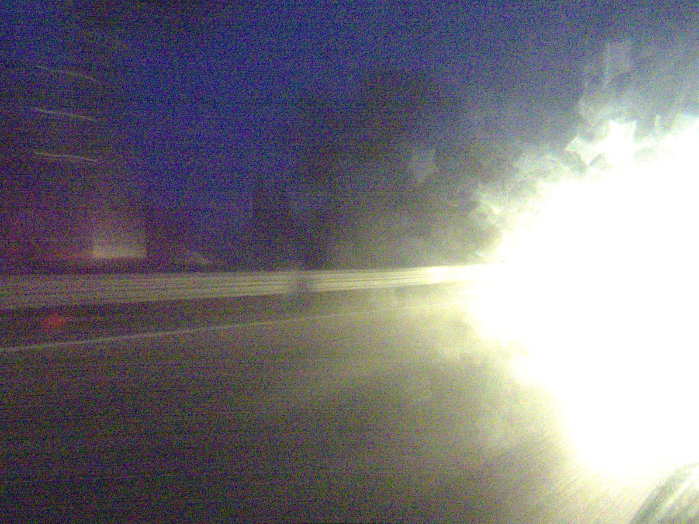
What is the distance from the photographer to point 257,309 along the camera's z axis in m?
13.4

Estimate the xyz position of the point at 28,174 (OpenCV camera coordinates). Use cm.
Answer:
(-1585, -415, 2087)

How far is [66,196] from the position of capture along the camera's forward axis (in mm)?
12031

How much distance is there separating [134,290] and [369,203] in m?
22.1

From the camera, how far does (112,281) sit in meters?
11.0

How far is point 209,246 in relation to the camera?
48387 mm

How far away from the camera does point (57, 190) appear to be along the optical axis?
11608 millimetres

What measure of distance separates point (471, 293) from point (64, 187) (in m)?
15.5

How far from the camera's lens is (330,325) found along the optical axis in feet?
31.3

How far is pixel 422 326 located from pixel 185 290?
6771 mm

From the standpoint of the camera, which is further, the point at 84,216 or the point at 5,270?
the point at 84,216

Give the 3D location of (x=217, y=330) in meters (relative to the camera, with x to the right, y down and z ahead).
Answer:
(-2.75, 1.38, 8.98)

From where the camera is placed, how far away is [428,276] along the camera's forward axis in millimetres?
19609

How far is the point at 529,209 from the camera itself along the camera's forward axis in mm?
31761

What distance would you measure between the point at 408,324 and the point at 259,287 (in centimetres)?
564

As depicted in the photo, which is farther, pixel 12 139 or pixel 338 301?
pixel 12 139

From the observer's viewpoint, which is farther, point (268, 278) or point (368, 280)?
point (368, 280)

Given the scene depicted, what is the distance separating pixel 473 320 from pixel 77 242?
1095 cm

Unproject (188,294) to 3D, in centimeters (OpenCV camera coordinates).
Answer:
(-459, 90, 1224)

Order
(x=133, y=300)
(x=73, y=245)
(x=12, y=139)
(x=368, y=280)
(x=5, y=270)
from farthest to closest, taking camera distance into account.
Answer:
1. (x=12, y=139)
2. (x=368, y=280)
3. (x=73, y=245)
4. (x=133, y=300)
5. (x=5, y=270)

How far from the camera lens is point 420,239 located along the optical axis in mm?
36355

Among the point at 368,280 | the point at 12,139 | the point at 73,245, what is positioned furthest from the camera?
the point at 12,139

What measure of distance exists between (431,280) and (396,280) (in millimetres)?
2219
